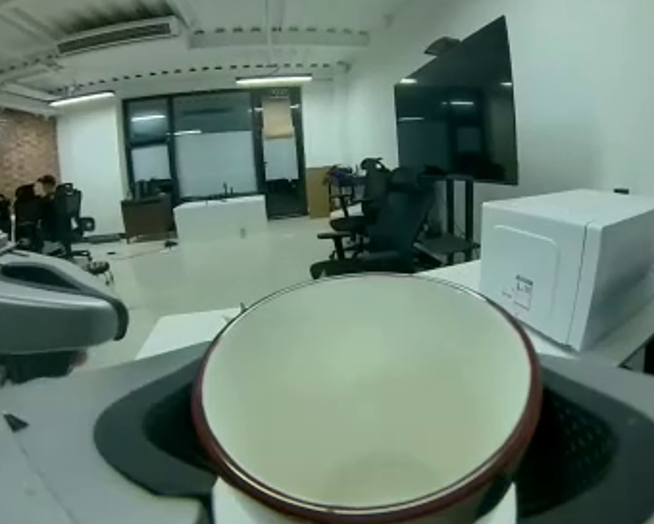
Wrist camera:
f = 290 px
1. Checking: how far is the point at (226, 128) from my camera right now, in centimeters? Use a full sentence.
The distance between the lens and the point at (226, 128) is 479.0 centimeters.
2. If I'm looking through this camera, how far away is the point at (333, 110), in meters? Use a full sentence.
From the lens, the point at (333, 110) is about 4.703 meters away.
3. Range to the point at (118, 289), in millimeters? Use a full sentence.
Seen from the camera, the point at (118, 289) lies at a depth of 3051 millimeters.
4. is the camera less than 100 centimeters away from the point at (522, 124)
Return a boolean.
False
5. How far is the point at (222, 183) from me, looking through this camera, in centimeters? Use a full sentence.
The depth of the point at (222, 183) is 512.0 centimeters.
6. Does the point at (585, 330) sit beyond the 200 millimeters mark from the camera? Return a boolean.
True
